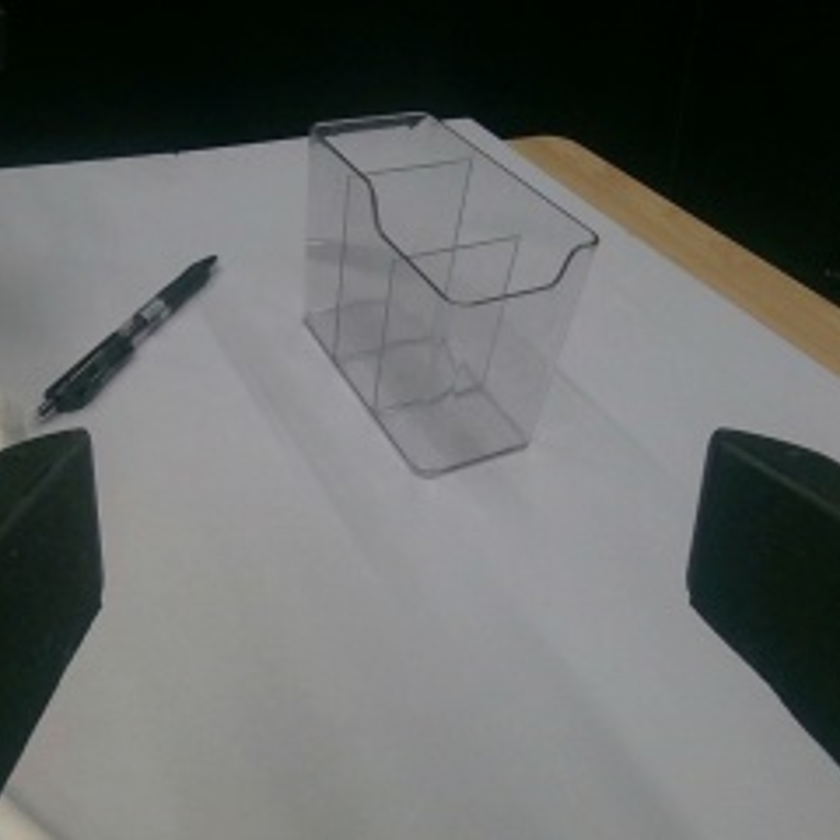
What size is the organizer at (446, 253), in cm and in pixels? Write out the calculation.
Actual size: about 15.0 cm
Opposite edges: (443, 471), (455, 135)
Size in pixels = sqrt((455 - 443)^2 + (471 - 135)^2) = 336 px
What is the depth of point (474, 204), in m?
0.33
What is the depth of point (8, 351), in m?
0.36
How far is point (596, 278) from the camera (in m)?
0.46
